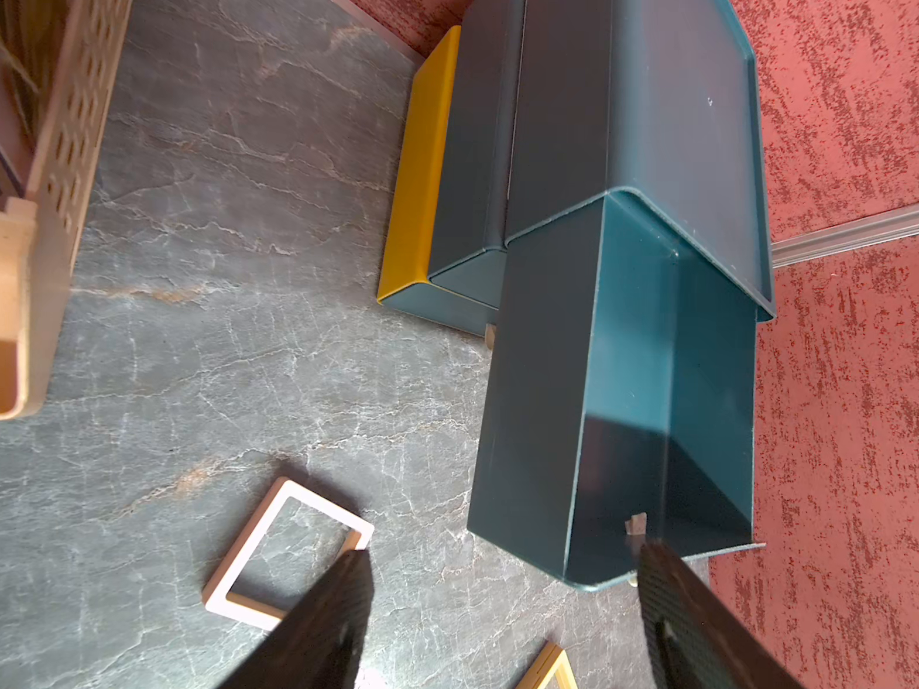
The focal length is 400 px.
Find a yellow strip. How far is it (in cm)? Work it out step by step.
Location: (430, 99)
Edges: (402, 288), (444, 36)
Size in the image = √((444 - 402)² + (288 - 36)²) = 255 px
Physical size ≈ 19.8 cm
Distance from the camera = focal length × physical size / size in the image = 400 × 19.8 / 255 = 31.1 cm
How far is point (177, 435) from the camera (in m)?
0.22
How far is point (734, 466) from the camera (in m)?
0.26
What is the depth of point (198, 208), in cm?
24.3
